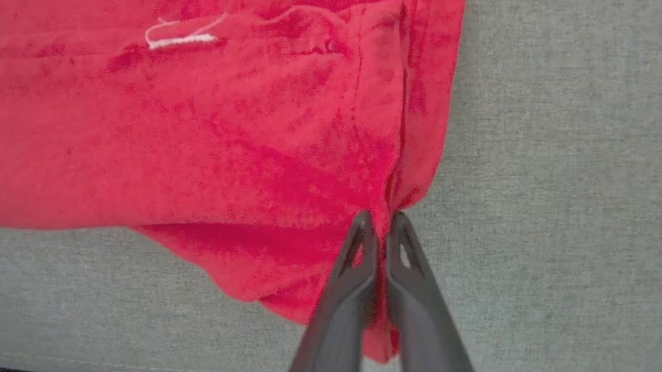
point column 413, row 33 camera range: 12.8 cm
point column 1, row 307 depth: 17.8 cm
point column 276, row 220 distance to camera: 13.7 cm
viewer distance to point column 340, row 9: 13.3 cm
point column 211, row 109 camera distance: 14.2 cm
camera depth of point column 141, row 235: 16.3 cm
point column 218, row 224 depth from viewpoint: 14.6 cm
